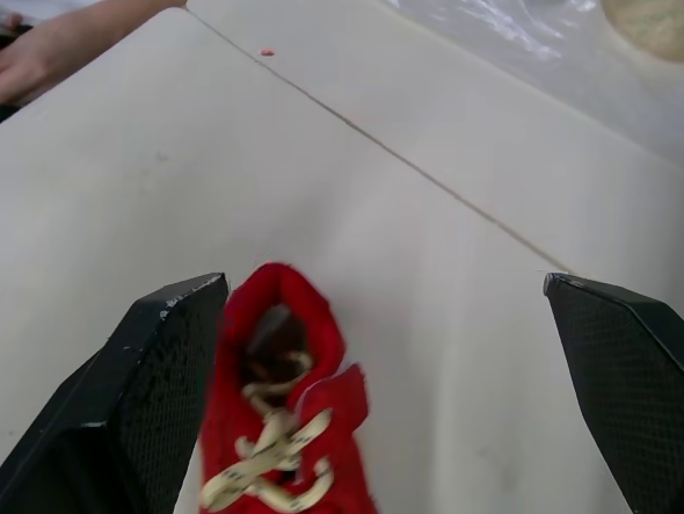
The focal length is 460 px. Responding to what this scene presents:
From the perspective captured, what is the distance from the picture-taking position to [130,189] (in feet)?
0.750

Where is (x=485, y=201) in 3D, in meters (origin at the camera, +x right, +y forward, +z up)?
(0.084, 0.267, 0.033)

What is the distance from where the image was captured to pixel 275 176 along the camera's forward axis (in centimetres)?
24.9

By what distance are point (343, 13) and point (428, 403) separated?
0.866 ft

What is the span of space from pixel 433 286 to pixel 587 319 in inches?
5.98

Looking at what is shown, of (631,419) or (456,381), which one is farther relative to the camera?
(456,381)

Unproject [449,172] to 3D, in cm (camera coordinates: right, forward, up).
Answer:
(6.4, 27.2, 5.1)

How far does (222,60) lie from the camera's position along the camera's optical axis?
27.9cm

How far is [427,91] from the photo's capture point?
297 millimetres

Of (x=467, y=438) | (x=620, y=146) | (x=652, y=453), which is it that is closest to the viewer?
(x=652, y=453)

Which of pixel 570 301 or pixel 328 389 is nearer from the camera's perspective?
pixel 570 301

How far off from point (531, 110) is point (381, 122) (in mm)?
108

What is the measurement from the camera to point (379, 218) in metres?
0.249

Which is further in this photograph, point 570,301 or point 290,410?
point 290,410

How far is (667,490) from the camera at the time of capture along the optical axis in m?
0.063

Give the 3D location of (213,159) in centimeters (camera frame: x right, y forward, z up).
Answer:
(-6.9, 24.6, 5.2)

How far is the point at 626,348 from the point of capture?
0.237ft

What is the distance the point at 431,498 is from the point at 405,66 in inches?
10.04

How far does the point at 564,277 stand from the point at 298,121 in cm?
20.7

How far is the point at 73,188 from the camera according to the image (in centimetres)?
22.4

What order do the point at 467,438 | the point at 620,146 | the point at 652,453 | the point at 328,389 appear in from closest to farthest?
the point at 652,453
the point at 328,389
the point at 467,438
the point at 620,146

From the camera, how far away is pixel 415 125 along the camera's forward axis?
11.15 inches

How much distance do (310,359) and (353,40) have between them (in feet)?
0.761
